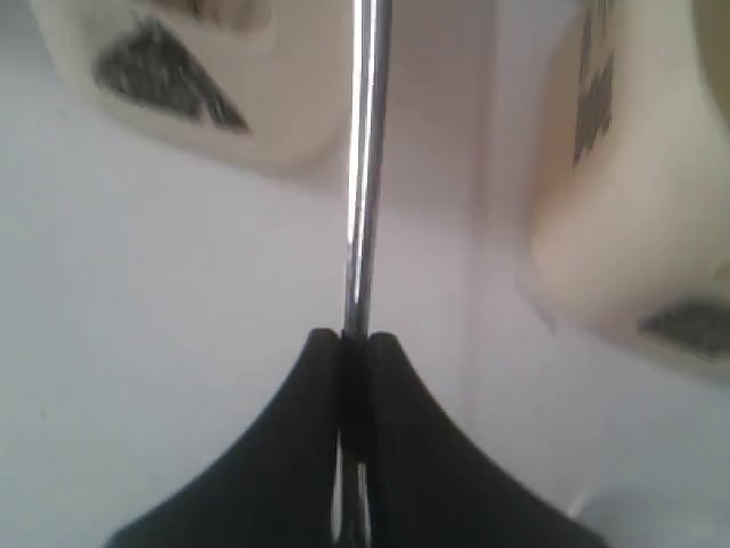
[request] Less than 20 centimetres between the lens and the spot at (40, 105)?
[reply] No.
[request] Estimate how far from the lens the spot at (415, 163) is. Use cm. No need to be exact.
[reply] 37 centimetres.
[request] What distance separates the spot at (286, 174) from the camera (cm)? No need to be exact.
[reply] 34 centimetres.
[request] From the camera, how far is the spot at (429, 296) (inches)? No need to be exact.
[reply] 13 inches.
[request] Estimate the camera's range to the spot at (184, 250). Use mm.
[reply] 301 millimetres.
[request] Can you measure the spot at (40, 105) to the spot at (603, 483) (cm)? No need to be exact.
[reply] 37 centimetres.
